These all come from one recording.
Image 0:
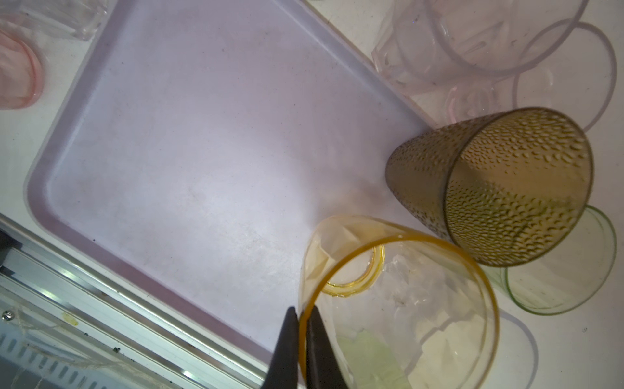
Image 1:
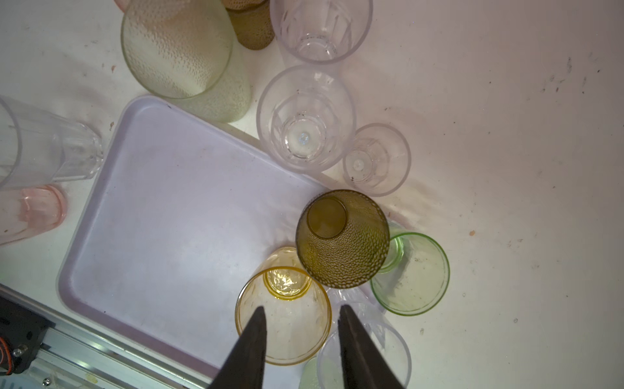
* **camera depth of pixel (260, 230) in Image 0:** 211 millimeters
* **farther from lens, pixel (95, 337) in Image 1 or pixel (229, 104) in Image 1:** Pixel (95, 337) in Image 1
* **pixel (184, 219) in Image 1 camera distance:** 274 millimeters
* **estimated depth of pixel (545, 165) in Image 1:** 276 millimeters
